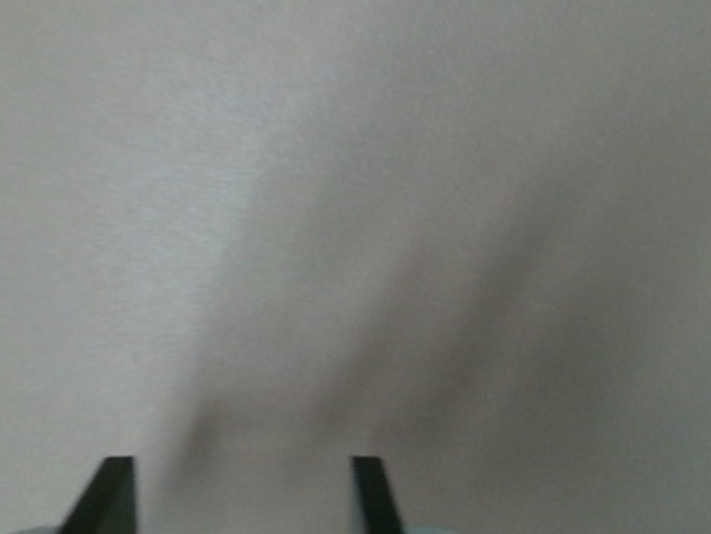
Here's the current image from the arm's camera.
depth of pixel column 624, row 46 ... 20 cm
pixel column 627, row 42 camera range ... 20 cm
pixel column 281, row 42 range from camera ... 19 cm
